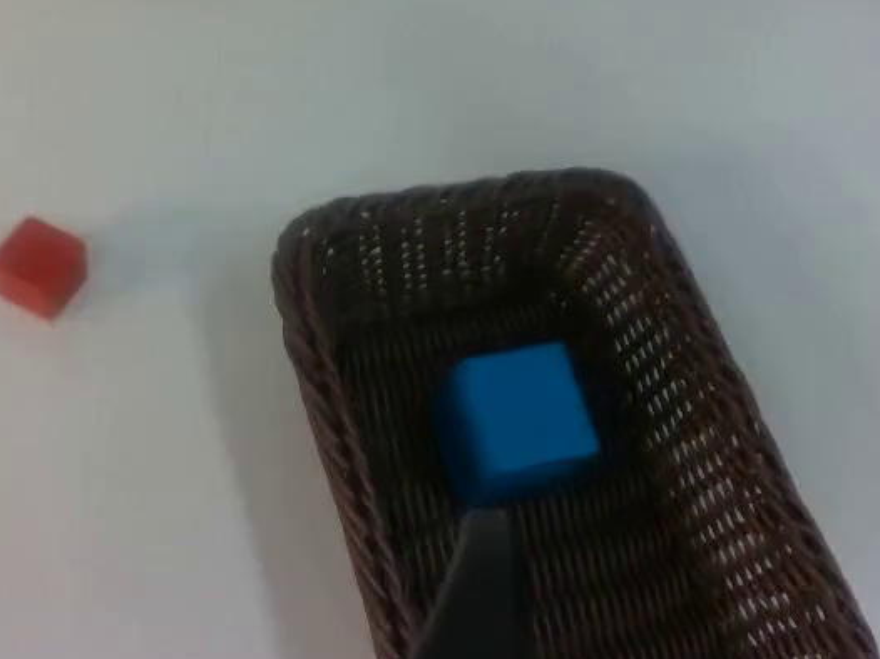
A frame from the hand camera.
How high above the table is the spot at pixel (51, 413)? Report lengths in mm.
0
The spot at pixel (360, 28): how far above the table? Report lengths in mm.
0
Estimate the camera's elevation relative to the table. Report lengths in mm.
435
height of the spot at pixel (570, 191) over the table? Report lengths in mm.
68
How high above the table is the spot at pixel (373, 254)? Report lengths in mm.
54
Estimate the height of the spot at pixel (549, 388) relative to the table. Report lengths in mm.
68
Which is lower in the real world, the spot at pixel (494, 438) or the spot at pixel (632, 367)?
spot at pixel (632, 367)
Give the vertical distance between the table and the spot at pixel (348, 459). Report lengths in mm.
70
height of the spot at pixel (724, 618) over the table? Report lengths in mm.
19
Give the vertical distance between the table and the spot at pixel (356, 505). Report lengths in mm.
70
